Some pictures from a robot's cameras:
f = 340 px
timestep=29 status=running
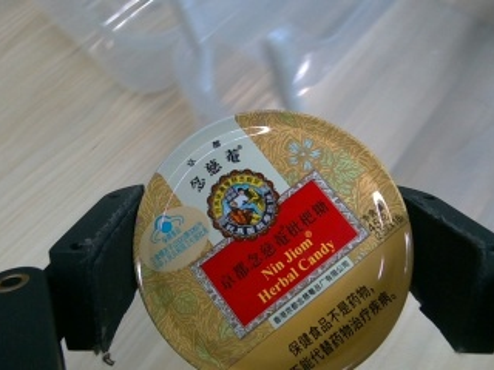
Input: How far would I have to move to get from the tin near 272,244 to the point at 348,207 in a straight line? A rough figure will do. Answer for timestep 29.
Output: 2 cm
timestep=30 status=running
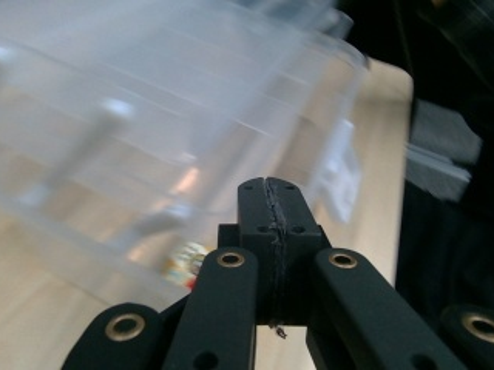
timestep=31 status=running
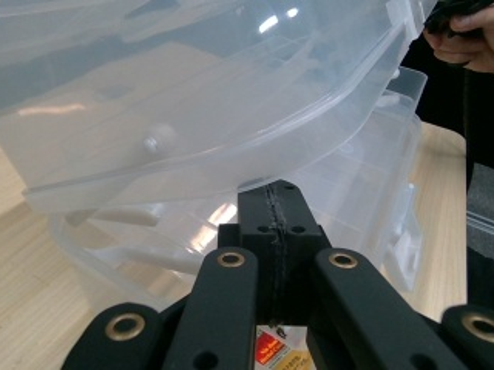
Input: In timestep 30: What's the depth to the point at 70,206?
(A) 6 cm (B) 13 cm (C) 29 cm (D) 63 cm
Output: C
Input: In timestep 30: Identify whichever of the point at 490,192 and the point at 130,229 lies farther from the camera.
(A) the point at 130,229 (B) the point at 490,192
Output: B
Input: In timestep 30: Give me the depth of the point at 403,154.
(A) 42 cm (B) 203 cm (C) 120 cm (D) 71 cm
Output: A
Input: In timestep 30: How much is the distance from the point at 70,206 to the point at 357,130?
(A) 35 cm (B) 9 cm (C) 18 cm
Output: A
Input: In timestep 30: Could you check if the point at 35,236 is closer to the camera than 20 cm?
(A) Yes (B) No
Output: B
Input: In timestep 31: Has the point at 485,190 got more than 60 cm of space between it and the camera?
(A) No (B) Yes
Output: B
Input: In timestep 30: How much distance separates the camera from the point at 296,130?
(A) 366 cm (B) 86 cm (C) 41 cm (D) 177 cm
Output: C
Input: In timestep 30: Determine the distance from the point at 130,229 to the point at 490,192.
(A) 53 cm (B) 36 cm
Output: A
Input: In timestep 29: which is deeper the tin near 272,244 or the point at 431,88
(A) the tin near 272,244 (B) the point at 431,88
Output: B
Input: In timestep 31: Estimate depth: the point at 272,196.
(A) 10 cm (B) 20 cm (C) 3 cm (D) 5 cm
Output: A
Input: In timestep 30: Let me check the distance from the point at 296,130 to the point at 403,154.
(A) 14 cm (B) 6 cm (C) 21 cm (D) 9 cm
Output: A
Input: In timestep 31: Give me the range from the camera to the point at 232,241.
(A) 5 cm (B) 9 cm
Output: B
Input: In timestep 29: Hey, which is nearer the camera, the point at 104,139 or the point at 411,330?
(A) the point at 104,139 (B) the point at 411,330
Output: B
